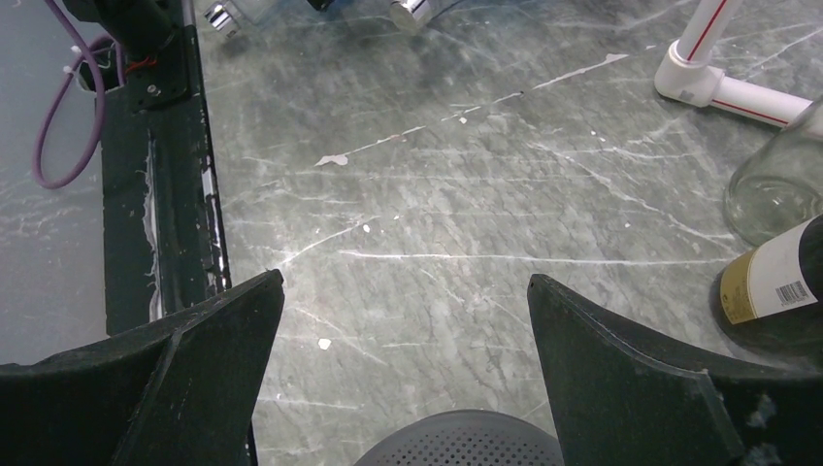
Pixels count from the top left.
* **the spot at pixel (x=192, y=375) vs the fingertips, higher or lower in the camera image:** lower
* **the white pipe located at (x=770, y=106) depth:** 34.8 cm
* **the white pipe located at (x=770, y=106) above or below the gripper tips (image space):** above
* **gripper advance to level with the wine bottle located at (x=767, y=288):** 5.5 cm
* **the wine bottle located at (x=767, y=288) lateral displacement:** right 21.7 cm
